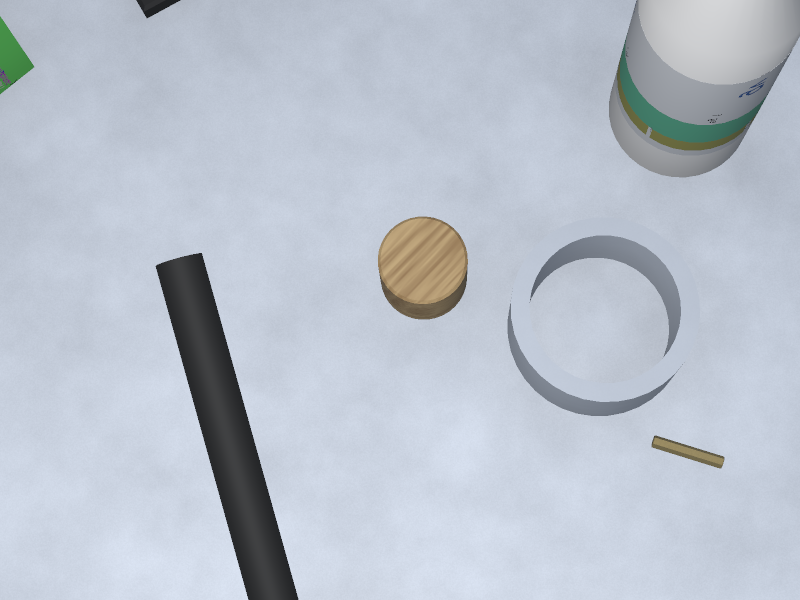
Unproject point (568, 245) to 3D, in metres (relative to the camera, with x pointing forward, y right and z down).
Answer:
(0.881, 0.086, -0.028)

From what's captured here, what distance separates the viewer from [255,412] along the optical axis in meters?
0.91

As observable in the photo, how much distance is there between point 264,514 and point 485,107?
0.924ft

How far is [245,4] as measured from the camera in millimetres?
961

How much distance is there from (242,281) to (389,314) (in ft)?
0.27

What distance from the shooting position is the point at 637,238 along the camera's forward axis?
34.52 inches

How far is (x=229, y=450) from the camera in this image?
778 mm

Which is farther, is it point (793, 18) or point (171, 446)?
point (171, 446)

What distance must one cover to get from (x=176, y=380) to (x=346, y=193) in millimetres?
136

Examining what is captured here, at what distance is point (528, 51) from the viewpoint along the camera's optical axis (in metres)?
0.95

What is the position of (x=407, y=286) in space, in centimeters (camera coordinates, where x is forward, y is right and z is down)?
(88.0, 0.4, -0.7)

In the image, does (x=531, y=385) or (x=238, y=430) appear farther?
(x=531, y=385)

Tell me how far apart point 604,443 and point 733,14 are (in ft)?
0.86

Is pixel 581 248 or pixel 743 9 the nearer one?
pixel 743 9

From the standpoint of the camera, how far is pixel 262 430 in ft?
2.98

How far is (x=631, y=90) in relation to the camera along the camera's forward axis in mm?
860

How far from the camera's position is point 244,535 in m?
0.78
